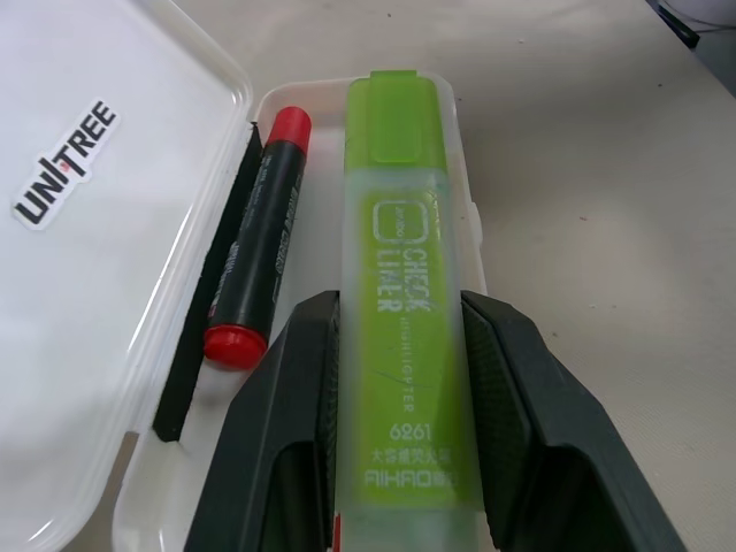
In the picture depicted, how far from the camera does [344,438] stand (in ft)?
0.250

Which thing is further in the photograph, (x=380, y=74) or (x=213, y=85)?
(x=213, y=85)

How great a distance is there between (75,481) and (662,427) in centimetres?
14.3

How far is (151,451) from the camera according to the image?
112mm

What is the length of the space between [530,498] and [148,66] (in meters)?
0.177

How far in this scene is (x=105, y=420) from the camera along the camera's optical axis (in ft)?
0.358

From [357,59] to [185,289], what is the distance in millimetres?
190

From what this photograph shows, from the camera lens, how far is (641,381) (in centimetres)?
12.5

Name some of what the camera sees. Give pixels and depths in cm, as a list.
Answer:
- light-green marker [408,334]: 8.2 cm
- red marker [259,265]: 14.2 cm

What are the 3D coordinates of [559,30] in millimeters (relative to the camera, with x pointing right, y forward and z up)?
(110, 257, 142)

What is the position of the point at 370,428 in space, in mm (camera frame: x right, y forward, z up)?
(1, 76, -25)

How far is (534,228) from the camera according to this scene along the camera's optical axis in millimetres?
164

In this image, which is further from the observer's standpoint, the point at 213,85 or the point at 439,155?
the point at 213,85

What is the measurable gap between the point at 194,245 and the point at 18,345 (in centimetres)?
5.8

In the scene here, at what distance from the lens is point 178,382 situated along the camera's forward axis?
0.124m

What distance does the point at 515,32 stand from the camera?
0.856 ft

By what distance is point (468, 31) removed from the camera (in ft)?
0.882

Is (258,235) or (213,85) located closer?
(258,235)
